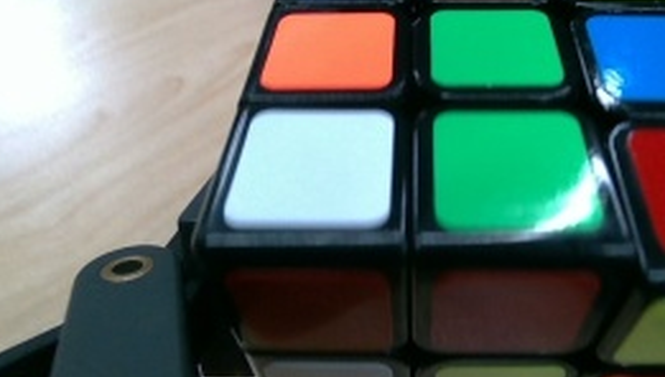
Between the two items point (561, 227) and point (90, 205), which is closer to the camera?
point (561, 227)

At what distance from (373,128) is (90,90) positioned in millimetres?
261

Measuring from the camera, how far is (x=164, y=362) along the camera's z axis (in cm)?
6.2

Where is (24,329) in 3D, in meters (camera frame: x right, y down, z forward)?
(-0.108, 0.050, 0.216)

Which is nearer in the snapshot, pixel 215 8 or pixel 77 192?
pixel 77 192

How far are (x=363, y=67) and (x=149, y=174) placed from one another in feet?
0.670

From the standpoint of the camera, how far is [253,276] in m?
0.066

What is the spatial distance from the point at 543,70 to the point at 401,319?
0.039m

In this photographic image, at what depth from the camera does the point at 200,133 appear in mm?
281

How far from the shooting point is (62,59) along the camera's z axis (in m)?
0.309

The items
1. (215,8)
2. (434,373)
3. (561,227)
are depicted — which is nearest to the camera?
(561,227)

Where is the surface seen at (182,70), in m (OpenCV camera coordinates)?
(-0.080, -0.065, 0.310)

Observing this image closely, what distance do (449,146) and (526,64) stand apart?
0.019 metres

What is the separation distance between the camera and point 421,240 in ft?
0.198

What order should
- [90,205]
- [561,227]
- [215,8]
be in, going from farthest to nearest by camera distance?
[215,8]
[90,205]
[561,227]

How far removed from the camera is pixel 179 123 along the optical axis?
0.285 m

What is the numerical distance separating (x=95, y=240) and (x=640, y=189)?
0.223 metres

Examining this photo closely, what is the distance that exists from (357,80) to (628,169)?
1.47 inches

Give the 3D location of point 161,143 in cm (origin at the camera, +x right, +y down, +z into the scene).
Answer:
(-8.0, -2.2, 27.5)

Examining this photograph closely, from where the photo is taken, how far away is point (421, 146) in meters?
0.068

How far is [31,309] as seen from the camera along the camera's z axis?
0.221 metres

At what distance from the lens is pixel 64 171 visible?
0.262m

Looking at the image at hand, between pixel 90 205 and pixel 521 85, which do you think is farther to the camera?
pixel 90 205
